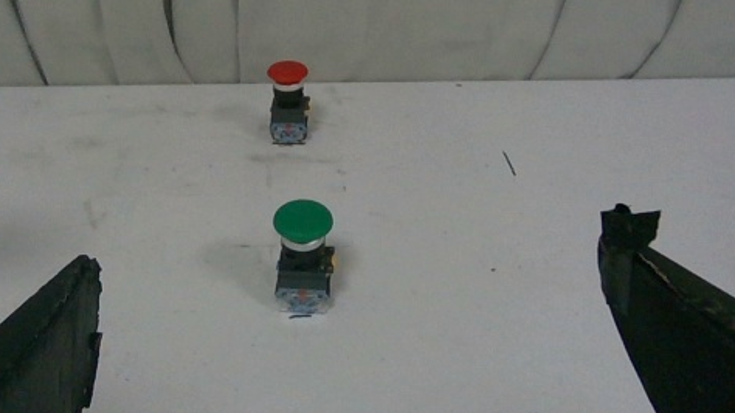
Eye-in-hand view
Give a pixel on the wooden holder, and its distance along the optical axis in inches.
No wooden holder in view, so I can't say.

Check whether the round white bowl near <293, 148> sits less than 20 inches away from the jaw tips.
There isn't a round white bowl in this view.

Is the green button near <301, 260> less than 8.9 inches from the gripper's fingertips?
No

